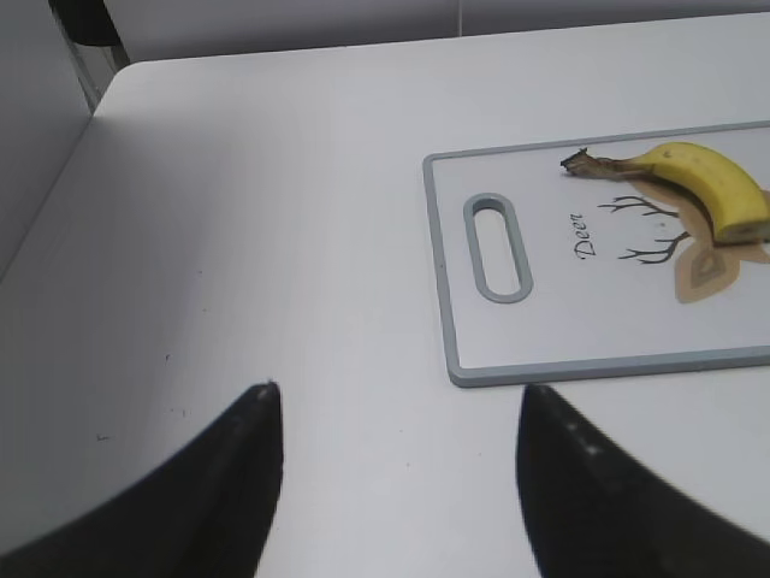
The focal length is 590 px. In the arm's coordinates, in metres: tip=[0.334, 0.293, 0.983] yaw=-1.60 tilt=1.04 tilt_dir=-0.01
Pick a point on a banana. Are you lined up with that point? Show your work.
Banana: pixel (736, 205)
Where the gripper would land if lowered vertically: below the picture
Gap right in the picture ≈ 0.233 m
Gap up in the picture ≈ 0.249 m
Picture right, in the arm's axes = (cos(yaw), sin(yaw)) = (cos(-1.60), sin(-1.60)) = (-0.029, -1.000)
Picture up, in the arm's axes = (-sin(yaw), cos(yaw)) = (1.000, -0.029)
Move = gap right · picture right + gap up · picture up = 0.233 · (-0.029, -1.000) + 0.249 · (1.000, -0.029) = (0.242, -0.240) m
Target = tip + move = (0.334, 0.293) + (0.242, -0.240) = (0.576, 0.053) m
Distance to move = √(0.242² + (-0.240)²) = 0.341 m
Lined up (within 0.02 m)? 0.341 ≥ 0.02, so no
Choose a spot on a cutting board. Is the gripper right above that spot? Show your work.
Cutting board: pixel (621, 288)
Where the gripper would land if lowered vertically: below the picture
Gap right in the picture ≈ 0.151 m
Gap up in the picture ≈ 0.201 m
Picture right, in the arm's axes = (cos(yaw), sin(yaw)) = (cos(-1.60), sin(-1.60)) = (-0.029, -1.000)
Picture up, in the arm's axes = (-sin(yaw), cos(yaw)) = (1.000, -0.029)
Move = gap right · picture right + gap up · picture up = 0.151 · (-0.029, -1.000) + 0.201 · (1.000, -0.029) = (0.197, -0.157) m
Target = tip + move = (0.334, 0.293) + (0.197, -0.157) = (0.531, 0.136) m
Distance to move = √(0.197² + (-0.157)²) = 0.252 m
Lined up (within 0.02 m)? 0.252 ≥ 0.02, so no
